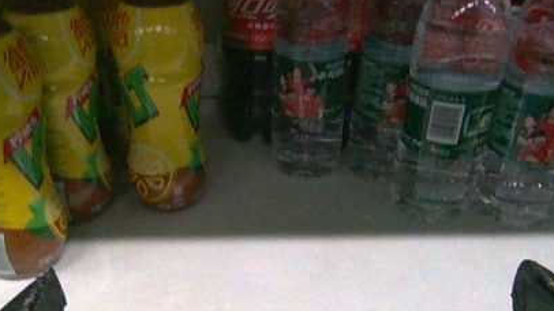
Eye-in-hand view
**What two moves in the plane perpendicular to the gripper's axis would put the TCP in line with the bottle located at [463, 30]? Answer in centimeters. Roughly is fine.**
Right 15 cm, down 4 cm.

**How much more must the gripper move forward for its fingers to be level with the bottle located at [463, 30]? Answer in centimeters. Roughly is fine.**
30 cm.

